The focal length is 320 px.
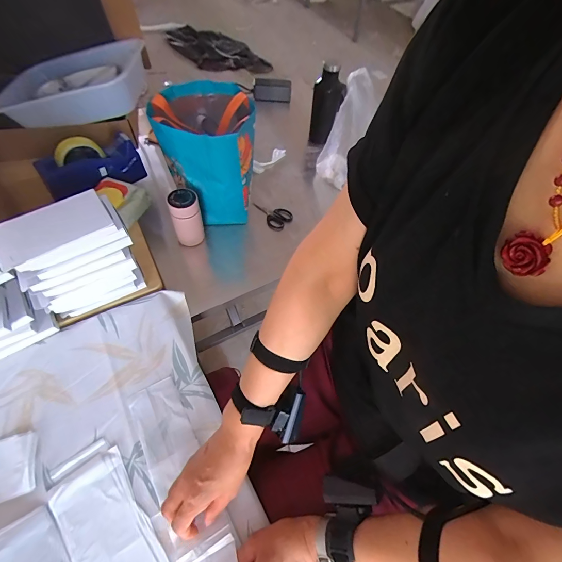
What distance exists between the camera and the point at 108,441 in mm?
487

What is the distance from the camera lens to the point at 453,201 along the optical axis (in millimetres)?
206

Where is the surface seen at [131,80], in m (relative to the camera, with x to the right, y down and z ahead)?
(-0.372, -0.500, 0.792)

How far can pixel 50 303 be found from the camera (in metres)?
0.522

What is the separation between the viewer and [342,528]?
36.6 centimetres

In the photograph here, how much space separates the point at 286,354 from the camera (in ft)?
1.270

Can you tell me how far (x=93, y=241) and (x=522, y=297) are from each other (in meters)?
0.526

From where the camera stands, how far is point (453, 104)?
0.205 m

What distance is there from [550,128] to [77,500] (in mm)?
635

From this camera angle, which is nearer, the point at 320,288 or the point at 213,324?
the point at 320,288

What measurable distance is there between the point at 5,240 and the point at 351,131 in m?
0.804

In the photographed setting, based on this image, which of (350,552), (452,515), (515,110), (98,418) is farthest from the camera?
(98,418)

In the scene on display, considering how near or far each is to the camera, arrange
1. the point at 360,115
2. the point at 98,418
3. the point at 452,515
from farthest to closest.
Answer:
the point at 360,115
the point at 98,418
the point at 452,515

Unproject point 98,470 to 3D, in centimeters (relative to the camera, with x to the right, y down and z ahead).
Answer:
(-26.5, 27.6, 46.2)

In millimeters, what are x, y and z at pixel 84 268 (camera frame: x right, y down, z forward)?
(-316, -20, 509)

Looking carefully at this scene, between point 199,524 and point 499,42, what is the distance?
1.903 ft

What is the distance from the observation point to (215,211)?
2.493 ft

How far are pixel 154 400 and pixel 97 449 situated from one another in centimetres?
10.0

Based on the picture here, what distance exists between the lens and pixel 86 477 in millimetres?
456

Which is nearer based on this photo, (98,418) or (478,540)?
(478,540)

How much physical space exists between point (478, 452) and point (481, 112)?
8.75 inches

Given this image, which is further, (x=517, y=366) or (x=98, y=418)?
(x=98, y=418)

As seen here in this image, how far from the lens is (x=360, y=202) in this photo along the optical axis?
298 millimetres
